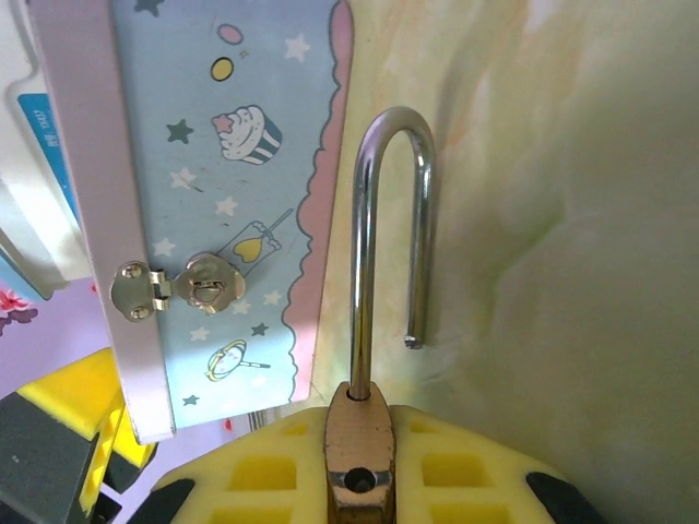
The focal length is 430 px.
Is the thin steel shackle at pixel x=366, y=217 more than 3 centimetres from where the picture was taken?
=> Yep
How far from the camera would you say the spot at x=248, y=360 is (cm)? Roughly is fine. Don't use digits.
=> Seventeen centimetres
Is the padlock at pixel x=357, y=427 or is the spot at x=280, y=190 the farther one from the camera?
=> The spot at x=280, y=190
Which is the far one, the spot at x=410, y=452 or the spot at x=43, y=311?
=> The spot at x=43, y=311
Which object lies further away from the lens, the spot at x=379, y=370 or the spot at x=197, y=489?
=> The spot at x=379, y=370
